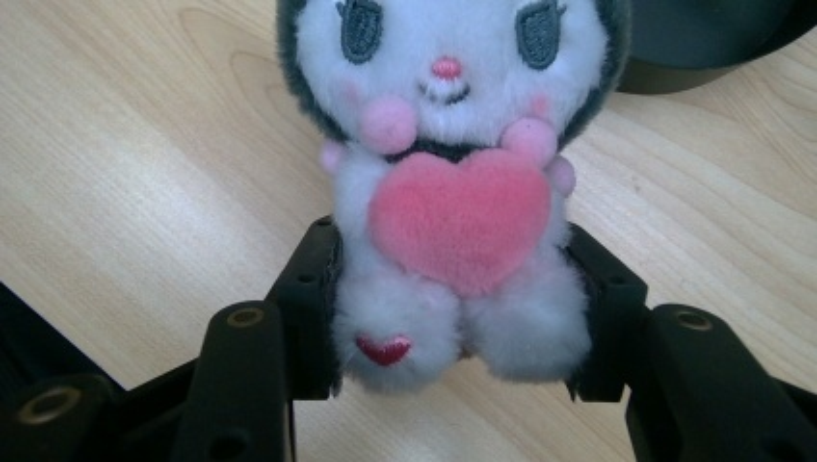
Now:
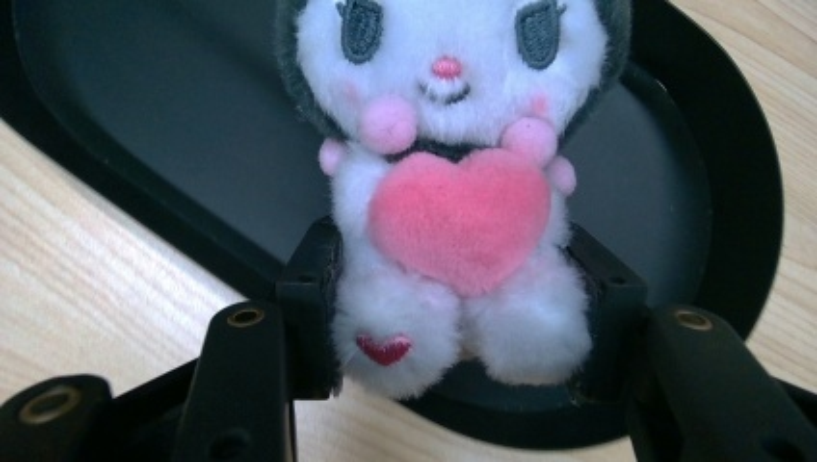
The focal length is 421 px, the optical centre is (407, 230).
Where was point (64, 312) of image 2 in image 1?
out of view
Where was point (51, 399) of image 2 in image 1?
on the gripper
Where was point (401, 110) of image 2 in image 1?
moved
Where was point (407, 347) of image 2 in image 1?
moved
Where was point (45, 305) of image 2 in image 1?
out of view
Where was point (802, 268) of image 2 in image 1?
out of view
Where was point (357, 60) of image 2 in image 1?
moved
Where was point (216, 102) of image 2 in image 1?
out of view
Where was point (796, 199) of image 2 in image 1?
out of view
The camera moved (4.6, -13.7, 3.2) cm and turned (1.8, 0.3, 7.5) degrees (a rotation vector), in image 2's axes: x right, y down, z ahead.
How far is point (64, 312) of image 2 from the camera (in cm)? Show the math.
Same point in image 1: out of view, so can't triangulate
Estimated depth ≈ 15.5 cm
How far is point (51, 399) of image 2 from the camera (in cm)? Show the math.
Same point in image 1: it moves with the camera, so can't triangulate
Estimated depth ≈ 5.3 cm
